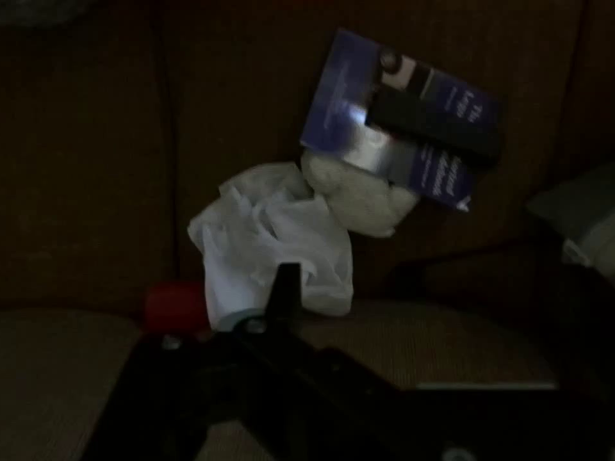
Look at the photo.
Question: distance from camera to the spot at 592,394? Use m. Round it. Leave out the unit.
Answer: 0.55

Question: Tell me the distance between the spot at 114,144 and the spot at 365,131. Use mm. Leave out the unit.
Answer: 342

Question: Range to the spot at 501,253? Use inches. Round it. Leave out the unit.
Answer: 25

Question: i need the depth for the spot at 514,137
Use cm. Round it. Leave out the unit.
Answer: 60

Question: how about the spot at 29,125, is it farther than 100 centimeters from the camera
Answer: no

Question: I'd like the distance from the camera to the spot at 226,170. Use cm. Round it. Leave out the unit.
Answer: 65

